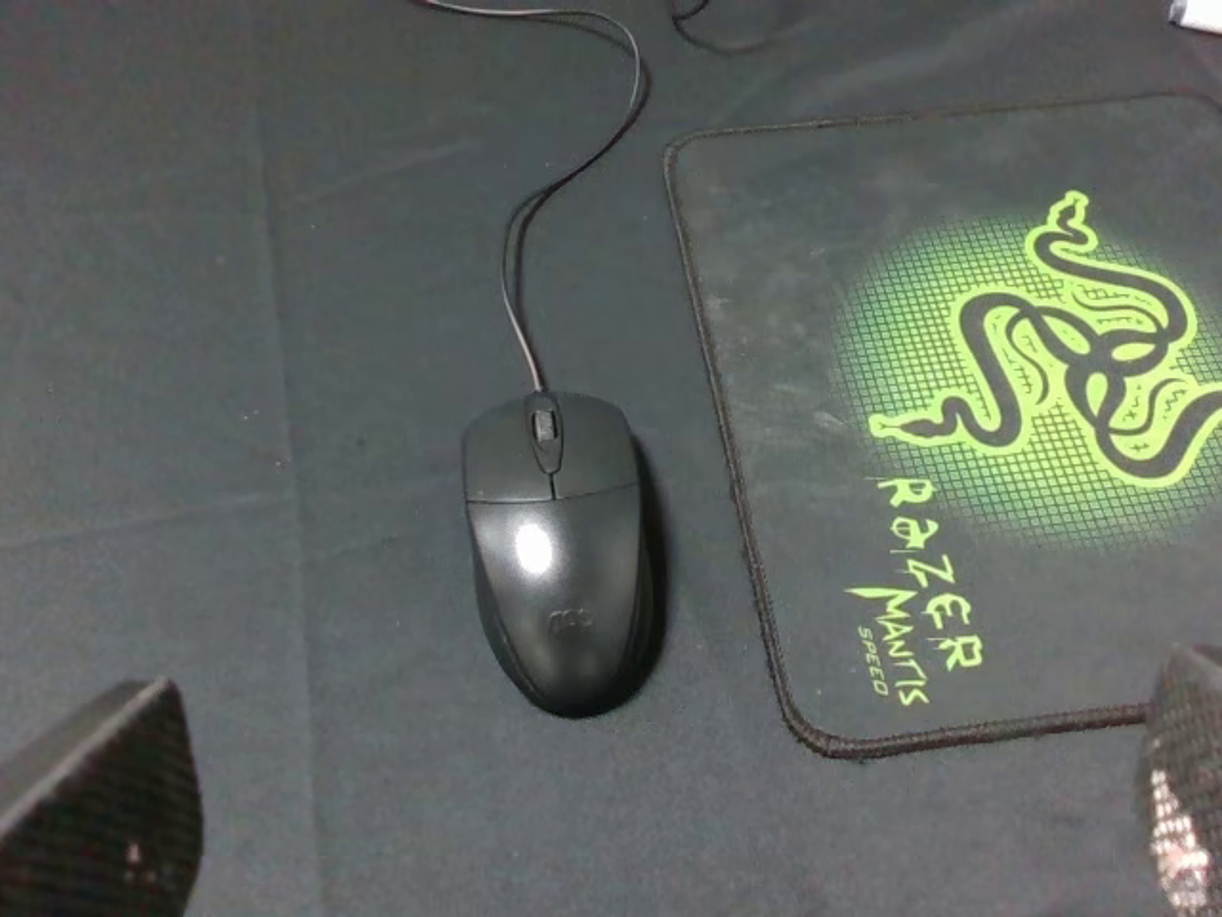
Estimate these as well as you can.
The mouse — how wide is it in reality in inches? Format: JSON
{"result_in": 2.1}

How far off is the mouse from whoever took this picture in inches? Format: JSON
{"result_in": 14.7}

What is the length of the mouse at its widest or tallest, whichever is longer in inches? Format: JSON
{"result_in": 4.3}

